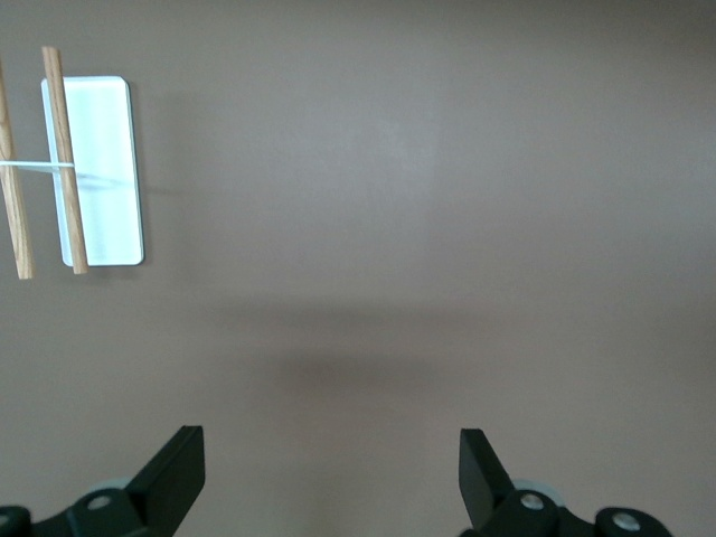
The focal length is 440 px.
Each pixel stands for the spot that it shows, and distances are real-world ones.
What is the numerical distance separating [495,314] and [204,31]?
523 millimetres

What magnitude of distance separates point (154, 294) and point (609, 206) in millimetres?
617

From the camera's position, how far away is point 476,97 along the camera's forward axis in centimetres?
54.7

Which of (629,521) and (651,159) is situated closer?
(629,521)

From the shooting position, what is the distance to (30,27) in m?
0.538

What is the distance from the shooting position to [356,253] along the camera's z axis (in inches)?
22.70

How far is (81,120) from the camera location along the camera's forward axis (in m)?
0.547

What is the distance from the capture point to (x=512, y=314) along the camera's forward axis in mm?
587

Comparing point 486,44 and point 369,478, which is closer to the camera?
point 486,44

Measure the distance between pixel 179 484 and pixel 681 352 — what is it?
682mm

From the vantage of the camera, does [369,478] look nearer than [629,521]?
No

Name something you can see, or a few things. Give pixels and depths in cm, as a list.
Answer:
- rack (84,162): 55.4 cm

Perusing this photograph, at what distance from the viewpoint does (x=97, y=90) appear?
0.542 metres

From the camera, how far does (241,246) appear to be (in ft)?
1.890

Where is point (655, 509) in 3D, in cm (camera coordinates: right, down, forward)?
(42.8, 34.4, 62.7)

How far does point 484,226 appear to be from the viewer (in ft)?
1.871

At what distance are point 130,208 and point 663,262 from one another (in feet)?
2.332

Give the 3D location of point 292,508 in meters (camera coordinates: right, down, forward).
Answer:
(-0.101, 0.344, 0.631)
